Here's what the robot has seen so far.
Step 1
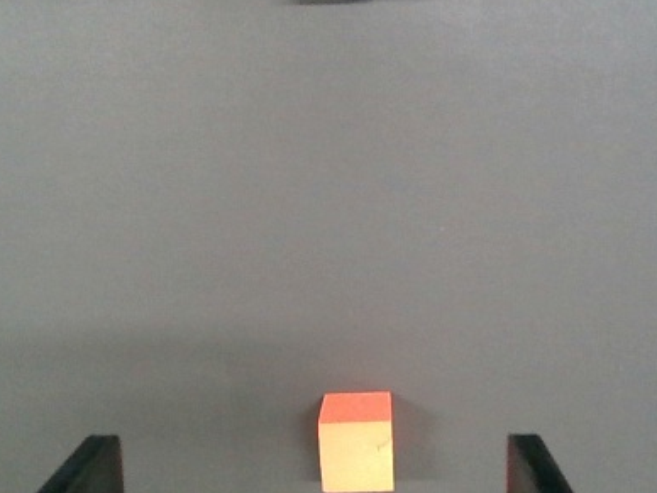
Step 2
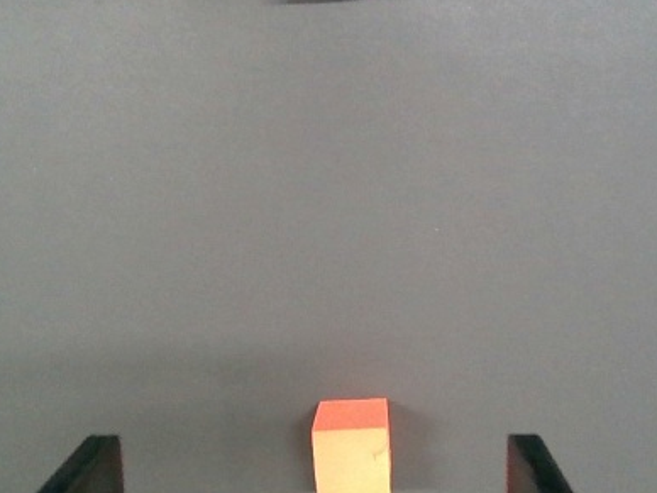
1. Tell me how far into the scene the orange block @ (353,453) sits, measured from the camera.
54.0 centimeters
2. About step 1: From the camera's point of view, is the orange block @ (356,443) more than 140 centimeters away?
No
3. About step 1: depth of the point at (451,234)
56.7 centimeters
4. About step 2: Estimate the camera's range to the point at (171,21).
54.7 centimeters
